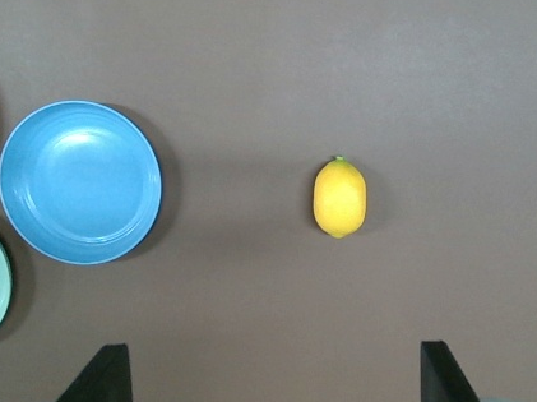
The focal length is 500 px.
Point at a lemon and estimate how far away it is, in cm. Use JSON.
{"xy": [341, 198], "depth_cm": 53.7}
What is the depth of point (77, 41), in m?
0.587
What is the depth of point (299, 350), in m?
0.624
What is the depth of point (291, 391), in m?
0.631
